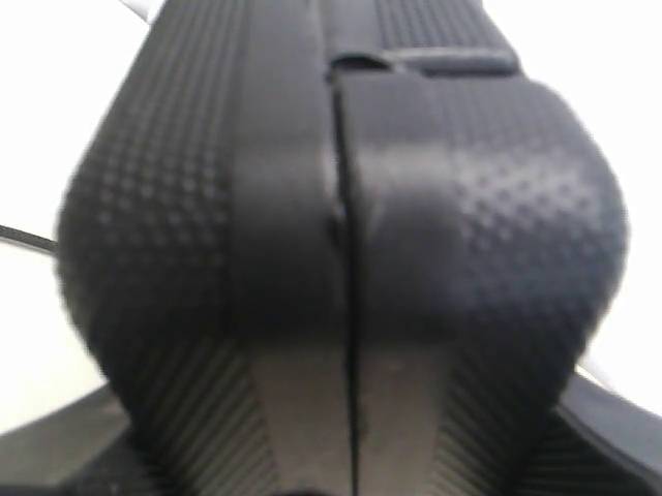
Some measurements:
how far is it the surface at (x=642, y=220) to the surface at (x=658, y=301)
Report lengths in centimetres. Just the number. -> 5.9
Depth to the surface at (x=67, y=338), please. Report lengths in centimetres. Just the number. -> 22.1
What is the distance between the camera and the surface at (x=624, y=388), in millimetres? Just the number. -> 380
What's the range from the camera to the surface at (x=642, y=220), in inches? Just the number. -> 13.4
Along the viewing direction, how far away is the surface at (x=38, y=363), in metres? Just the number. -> 0.209
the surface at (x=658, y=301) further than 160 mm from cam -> yes
